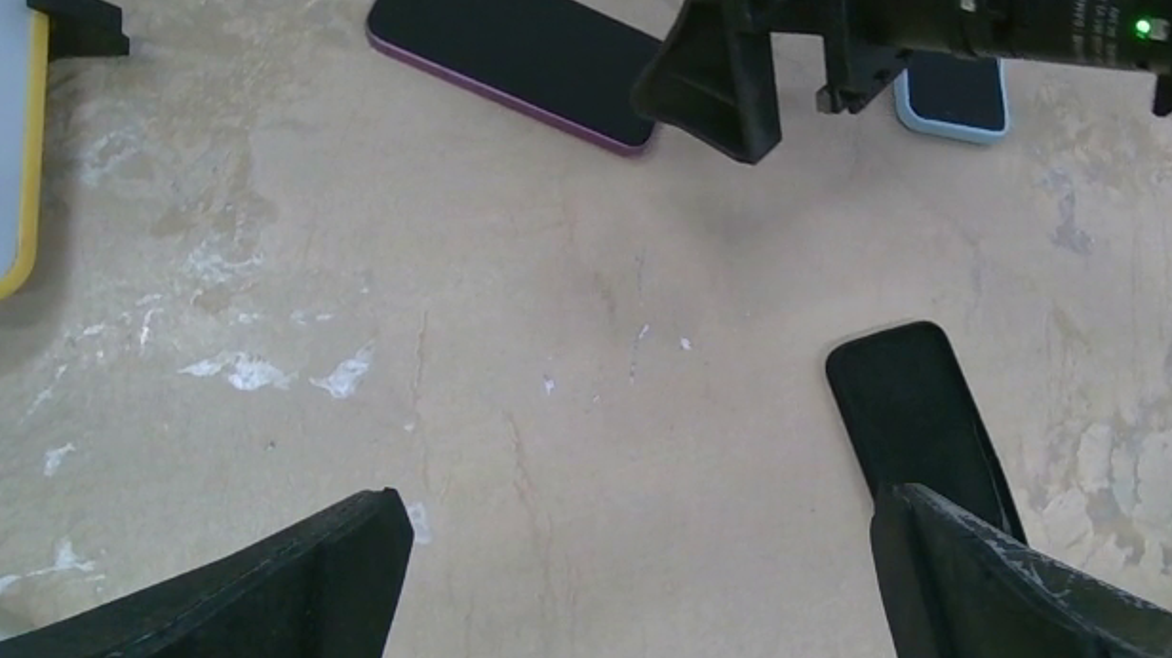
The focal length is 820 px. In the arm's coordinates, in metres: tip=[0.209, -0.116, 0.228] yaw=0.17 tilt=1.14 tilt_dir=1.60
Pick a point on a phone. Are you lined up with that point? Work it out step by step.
Phone: pixel (463, 19)
Where the gripper would land if lowered vertically: (506, 563)
Offset right in the image ≈ -0.040 m
Offset up in the image ≈ 0.258 m
Image right, in the arm's axes = (cos(yaw), sin(yaw)) = (cos(0.17), sin(0.17)) = (0.986, 0.169)
Image up, in the arm's axes = (-sin(yaw), cos(yaw)) = (-0.169, 0.986)
Move = offset right × image right + offset up × image up = -0.040 × (0.986, 0.169) + 0.258 × (-0.169, 0.986) = (-0.083, 0.248) m
New position = tip + move = (0.209, -0.116) + (-0.083, 0.248) = (0.126, 0.132) m
Distance to move = √((-0.083)² + 0.248²) = 0.262 m
Lined up (within 0.02 m)? 0.262 ≥ 0.02, so no
